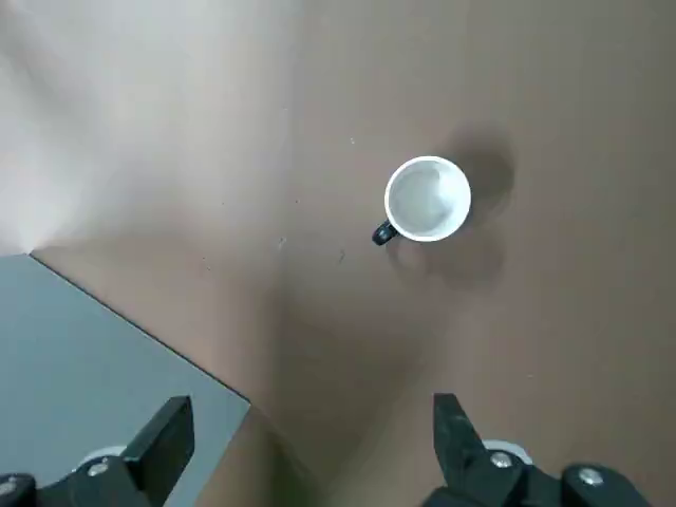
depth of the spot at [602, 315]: 54 centimeters
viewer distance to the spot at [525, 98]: 51 centimeters
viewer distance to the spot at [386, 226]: 50 centimeters
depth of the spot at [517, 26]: 50 centimeters
